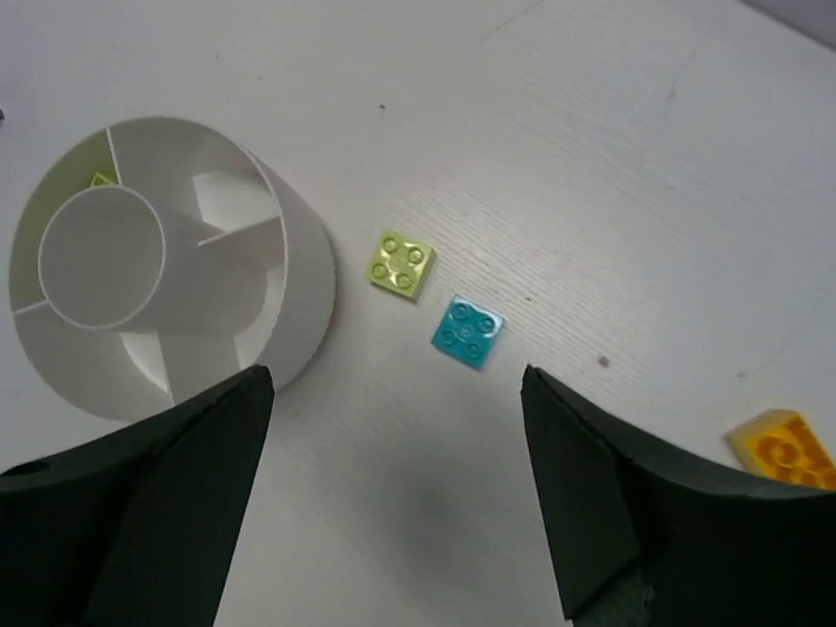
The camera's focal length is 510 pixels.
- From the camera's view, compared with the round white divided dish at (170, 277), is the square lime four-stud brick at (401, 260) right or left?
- right
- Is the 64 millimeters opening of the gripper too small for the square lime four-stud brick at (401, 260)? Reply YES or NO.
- NO
